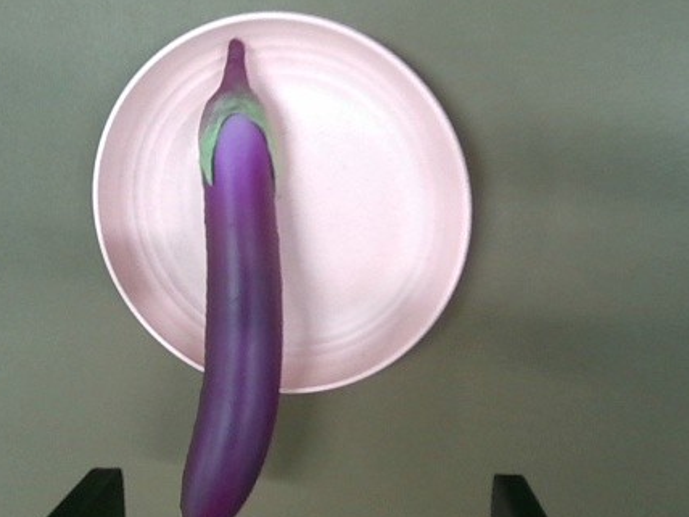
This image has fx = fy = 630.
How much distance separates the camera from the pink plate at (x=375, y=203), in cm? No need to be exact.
33 cm.
